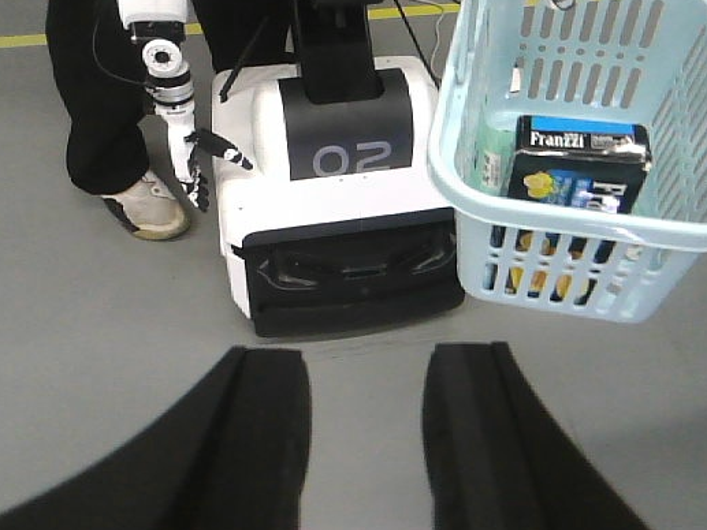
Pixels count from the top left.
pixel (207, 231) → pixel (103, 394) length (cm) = 40
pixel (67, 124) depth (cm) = 165
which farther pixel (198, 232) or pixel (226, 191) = pixel (198, 232)
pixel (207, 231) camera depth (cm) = 144
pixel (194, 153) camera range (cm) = 106
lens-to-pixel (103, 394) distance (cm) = 120
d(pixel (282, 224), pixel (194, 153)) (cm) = 18
